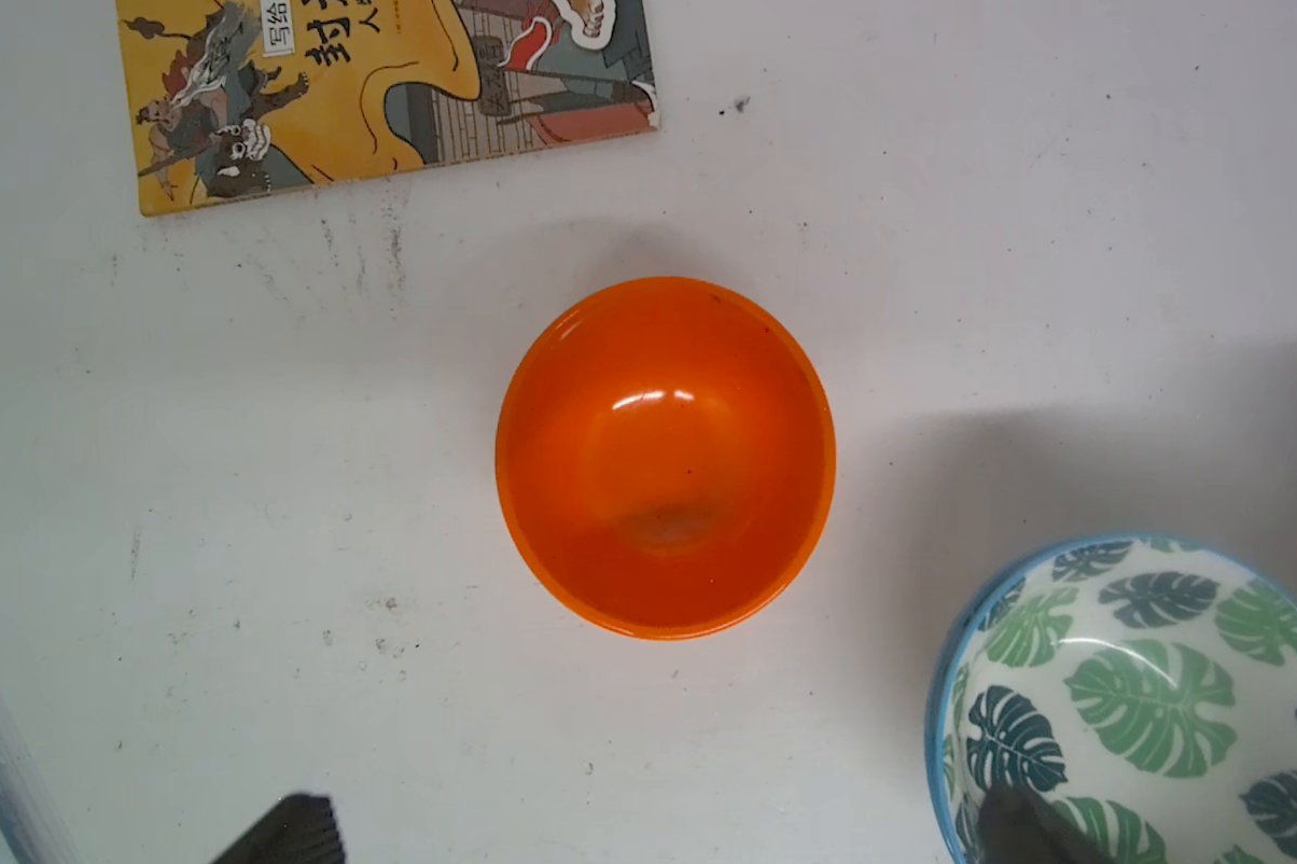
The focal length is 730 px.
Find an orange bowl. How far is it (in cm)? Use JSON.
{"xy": [663, 442], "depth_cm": 28.3}
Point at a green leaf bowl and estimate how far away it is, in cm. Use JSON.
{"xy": [1143, 684], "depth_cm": 24.9}
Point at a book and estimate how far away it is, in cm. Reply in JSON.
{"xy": [382, 7], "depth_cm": 32.2}
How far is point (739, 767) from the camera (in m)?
0.273
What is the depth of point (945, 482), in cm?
28.7
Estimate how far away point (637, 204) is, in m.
0.312
